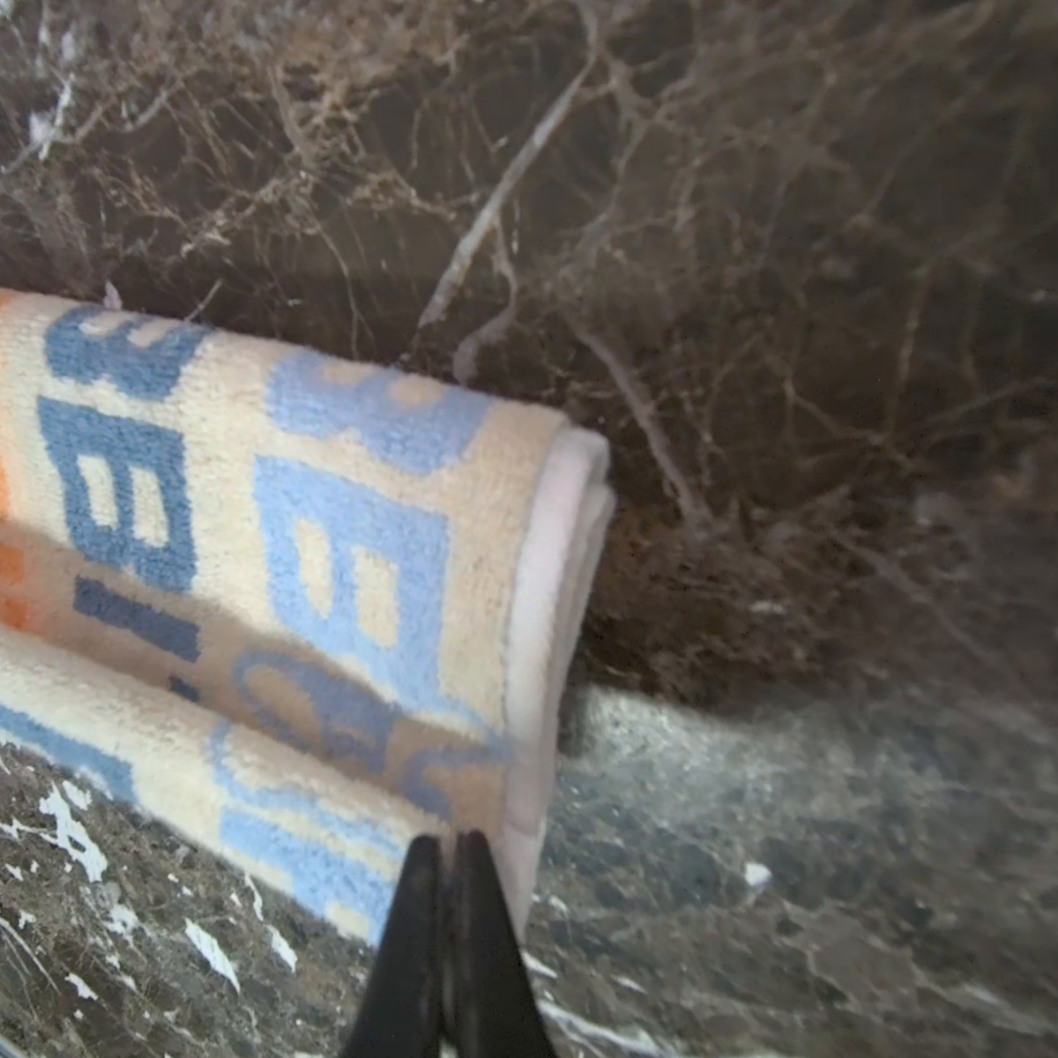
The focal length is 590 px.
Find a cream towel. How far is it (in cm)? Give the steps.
Pixel: (233, 560)
Opposite edges: (76, 769), (171, 321)
Apparent span = √((171 - 76)² + (769 - 321)²) = 458 px
True span ≈ 8.7 cm
Distance from the camera = focal length · true span / apparent span = 590 · 8.7 / 458 = 11.2 cm
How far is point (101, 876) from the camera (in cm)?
22.5
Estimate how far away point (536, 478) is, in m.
0.085
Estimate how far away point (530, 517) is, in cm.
8.6
